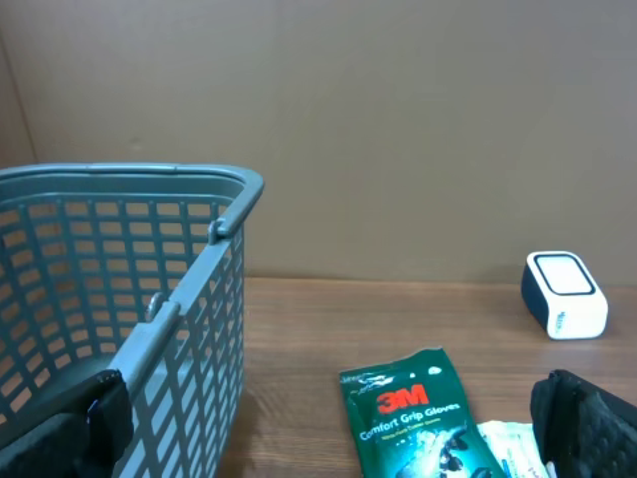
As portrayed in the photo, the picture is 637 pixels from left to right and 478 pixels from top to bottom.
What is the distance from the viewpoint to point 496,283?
0.756m

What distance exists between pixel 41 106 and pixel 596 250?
96.0 cm

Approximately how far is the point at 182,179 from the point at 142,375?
11.41 inches

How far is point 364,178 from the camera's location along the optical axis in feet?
2.326

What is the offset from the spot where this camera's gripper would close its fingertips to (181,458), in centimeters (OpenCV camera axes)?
(-10.1, 12.2, 21.3)

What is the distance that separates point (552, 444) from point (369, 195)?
0.643 metres

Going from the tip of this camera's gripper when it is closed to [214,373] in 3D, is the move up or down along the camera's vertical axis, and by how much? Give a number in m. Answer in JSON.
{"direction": "down", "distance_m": 0.074}

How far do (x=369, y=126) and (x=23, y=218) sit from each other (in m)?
0.469

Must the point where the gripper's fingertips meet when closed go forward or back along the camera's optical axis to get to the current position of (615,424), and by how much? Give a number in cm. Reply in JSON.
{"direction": "back", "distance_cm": 2.5}

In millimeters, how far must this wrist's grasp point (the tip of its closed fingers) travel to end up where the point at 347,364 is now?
512

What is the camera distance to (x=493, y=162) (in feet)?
2.204

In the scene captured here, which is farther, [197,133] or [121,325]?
[197,133]

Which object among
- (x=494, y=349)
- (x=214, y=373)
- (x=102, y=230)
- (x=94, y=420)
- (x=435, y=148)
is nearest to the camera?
(x=94, y=420)

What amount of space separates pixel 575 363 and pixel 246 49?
647 millimetres

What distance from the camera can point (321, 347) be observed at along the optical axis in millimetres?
621

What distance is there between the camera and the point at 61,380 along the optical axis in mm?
525

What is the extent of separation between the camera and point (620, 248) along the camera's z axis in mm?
707

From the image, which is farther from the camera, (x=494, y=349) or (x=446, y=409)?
(x=494, y=349)

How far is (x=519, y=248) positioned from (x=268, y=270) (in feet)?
1.471

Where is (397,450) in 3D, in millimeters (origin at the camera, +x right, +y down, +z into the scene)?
(80, 214, 430)

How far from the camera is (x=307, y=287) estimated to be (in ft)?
2.525

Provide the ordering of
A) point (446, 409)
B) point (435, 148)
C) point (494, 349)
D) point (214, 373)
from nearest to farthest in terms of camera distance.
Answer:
point (214, 373) → point (446, 409) → point (494, 349) → point (435, 148)

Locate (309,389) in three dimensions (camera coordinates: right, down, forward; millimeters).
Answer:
(-10, 191, 546)

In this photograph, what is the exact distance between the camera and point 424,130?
26.14 inches

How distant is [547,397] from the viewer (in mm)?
94

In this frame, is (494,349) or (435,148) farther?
(435,148)

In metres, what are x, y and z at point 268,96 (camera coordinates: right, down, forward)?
(-0.076, -0.221, 0.670)
